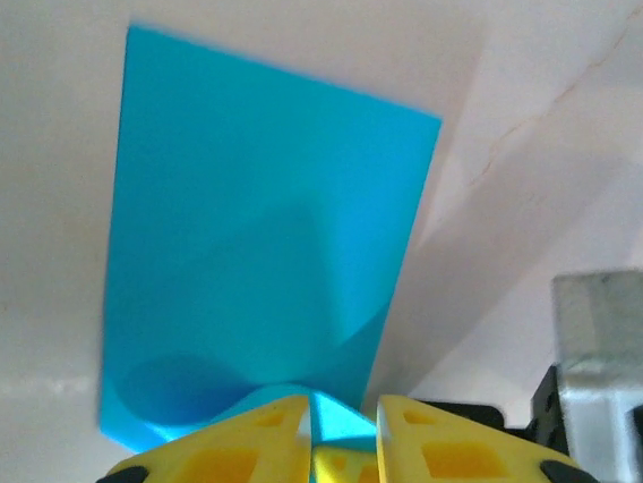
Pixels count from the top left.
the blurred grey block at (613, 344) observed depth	9.7 centimeters
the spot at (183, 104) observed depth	10.5 centimeters
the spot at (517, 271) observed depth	22.3 centimeters
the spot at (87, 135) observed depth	9.6 centimeters
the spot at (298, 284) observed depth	14.2 centimeters
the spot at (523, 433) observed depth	15.6 centimeters
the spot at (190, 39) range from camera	10.2 centimeters
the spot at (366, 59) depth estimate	13.1 centimeters
